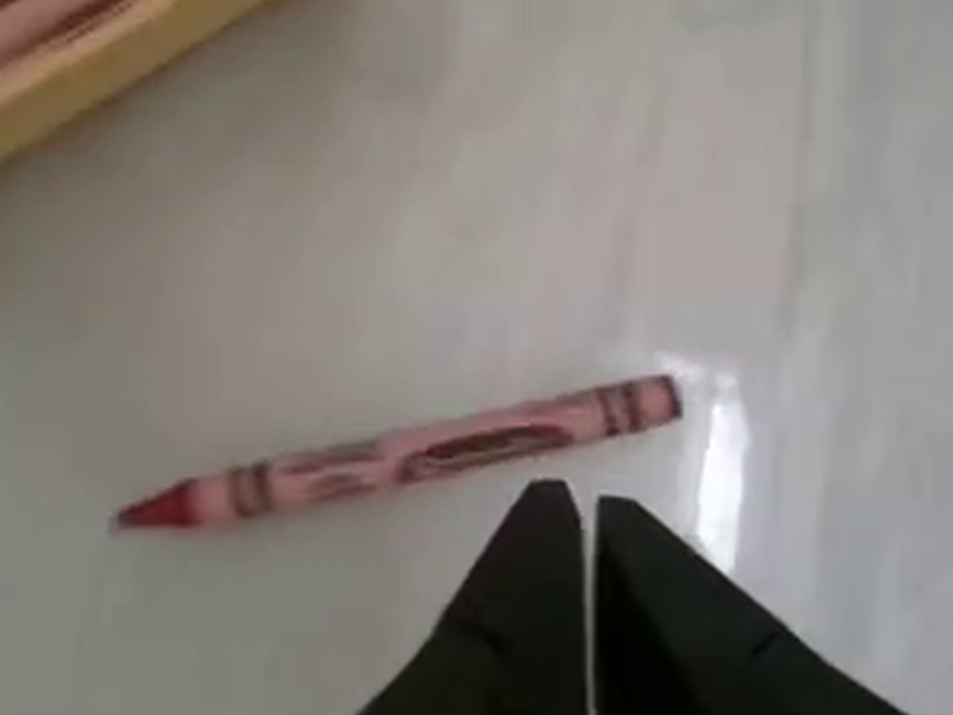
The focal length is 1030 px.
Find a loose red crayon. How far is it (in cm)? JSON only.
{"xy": [402, 456], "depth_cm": 17.0}
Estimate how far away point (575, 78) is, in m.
0.186
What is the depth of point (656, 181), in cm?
18.5
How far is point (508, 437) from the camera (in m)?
0.172
